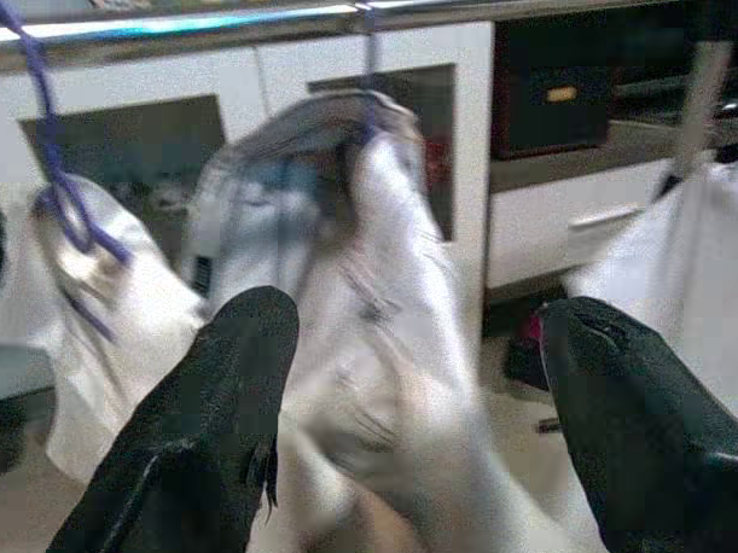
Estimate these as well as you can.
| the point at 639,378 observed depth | 68 millimetres |
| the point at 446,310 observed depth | 211 millimetres |
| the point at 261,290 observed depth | 99 millimetres |
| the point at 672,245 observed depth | 370 millimetres |
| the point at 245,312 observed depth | 87 millimetres |
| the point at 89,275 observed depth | 254 millimetres |
